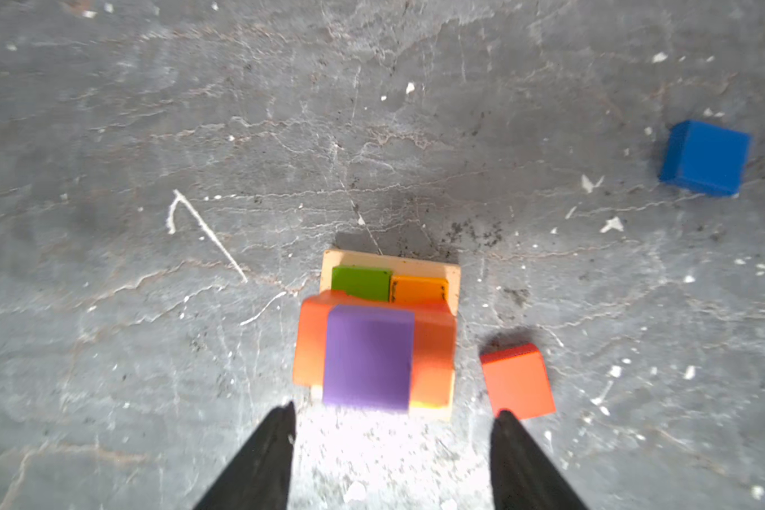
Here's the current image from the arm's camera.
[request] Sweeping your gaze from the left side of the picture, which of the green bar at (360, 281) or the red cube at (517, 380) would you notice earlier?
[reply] the green bar
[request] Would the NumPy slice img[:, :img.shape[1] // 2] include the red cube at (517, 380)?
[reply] no
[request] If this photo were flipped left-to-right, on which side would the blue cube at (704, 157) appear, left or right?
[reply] left
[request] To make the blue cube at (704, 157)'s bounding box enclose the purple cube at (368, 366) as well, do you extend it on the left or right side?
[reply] left
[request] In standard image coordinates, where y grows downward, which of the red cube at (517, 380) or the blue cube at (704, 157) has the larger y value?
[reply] the red cube
